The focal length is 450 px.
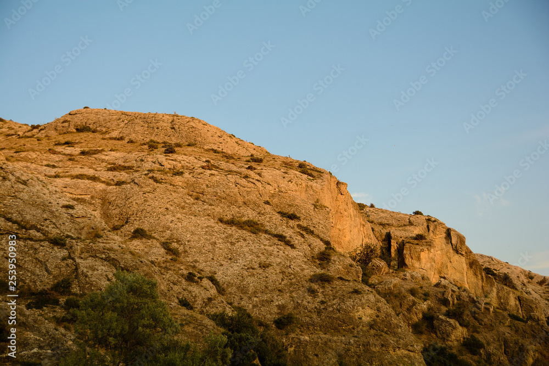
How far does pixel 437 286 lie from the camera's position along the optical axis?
45.9 metres

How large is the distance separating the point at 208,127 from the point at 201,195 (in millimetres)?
21322

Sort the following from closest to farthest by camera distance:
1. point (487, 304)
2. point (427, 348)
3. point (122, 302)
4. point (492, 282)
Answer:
point (122, 302), point (427, 348), point (487, 304), point (492, 282)

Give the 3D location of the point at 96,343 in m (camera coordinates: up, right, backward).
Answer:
(-7.83, -8.70, -22.14)

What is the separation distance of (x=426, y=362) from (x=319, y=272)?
35.4 feet

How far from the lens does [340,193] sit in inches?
2231

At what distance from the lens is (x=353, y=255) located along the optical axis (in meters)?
51.4

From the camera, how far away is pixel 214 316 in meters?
31.1

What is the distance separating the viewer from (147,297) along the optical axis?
80.7ft

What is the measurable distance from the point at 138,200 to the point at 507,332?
35.9m

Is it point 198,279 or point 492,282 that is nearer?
point 198,279

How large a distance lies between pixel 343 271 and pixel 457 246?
28.6 meters

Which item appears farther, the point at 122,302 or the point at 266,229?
the point at 266,229

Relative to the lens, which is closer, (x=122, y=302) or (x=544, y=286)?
(x=122, y=302)

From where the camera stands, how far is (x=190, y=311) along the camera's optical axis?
2989 centimetres

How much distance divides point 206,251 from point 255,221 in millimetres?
7319

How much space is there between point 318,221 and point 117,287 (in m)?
27.9

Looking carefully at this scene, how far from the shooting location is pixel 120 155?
52188mm

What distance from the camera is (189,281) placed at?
33562 millimetres

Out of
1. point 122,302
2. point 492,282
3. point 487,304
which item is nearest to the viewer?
point 122,302

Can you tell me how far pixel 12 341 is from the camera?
872 inches

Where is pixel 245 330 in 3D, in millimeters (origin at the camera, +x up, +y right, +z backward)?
(-9894, -1938, -30484)

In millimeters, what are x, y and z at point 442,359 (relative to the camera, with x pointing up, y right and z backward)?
(-14062, 13342, -36062)
